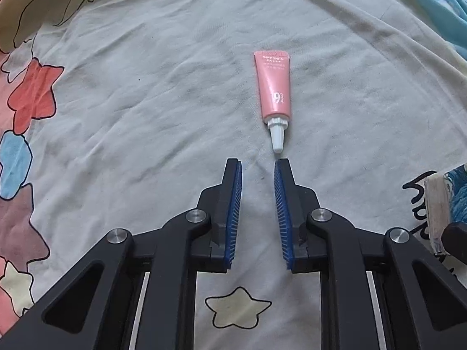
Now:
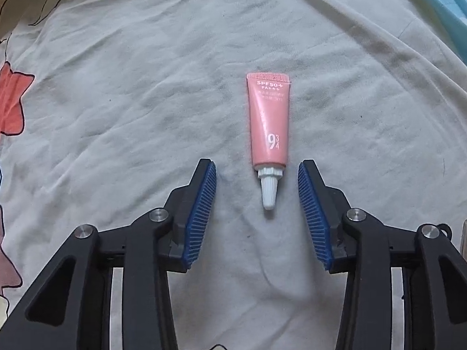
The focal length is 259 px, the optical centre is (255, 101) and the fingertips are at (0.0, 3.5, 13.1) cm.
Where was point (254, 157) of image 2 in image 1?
[264, 112]
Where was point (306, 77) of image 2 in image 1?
[303, 53]
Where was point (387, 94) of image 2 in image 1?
[371, 64]
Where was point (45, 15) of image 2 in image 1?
[68, 16]
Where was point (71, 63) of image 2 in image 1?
[101, 53]
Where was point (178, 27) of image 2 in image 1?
[193, 19]
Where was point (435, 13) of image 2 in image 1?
out of view
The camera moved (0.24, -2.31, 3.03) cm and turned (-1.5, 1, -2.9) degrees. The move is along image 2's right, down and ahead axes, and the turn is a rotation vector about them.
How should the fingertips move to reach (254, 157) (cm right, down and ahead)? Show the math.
Same point in image 1: (264, 112)
Lens distortion: small
Corrected for the turn = (264, 112) rotated by (1.5, -1, 2.9) degrees = (259, 106)
Parallax in y = 106 - 157 = -51 px
Pixels from centre = 106 - 101 = 5 px
Depth = (focal length × move down - pixels from centre × move ahead) / parallax = (259 × (-2.31) - 5 × 3.03) / (-51) = (-598.29 - 15.15) / (-51) = -613.44 / (-51) = 12.0 cm
Right of the camera = (x - centre x) × depth / focal length = (254 - 255) × 12.0 / 259 = 0.0 cm
Down from the camera = (y - centre y) × depth / focal length = (157 - 101) × 12.0 / 259 = 2.6 cm
From the fingertips = (right, down, depth) - fingertips = (0.0, 2.6, 12.0) - (0.0, 3.5, 13.1) = (0.0, -0.9, -1.1) cm
Would closing now pinch that exact spot? maybe
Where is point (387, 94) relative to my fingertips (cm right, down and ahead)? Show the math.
Same point in image 1: (371, 64)
Lens distortion: too large to triangulate
Estimated depth ≈ 14.2 cm
Right of the camera ≈ 8.0 cm
Down from the camera ≈ -0.4 cm
From the fingertips = (right, down, depth) - fingertips = (8.0, -0.4, 14.2) - (0.0, 3.5, 13.1) = (8.0, -3.9, 1.1) cm
Would closing now pinch that exact spot? no
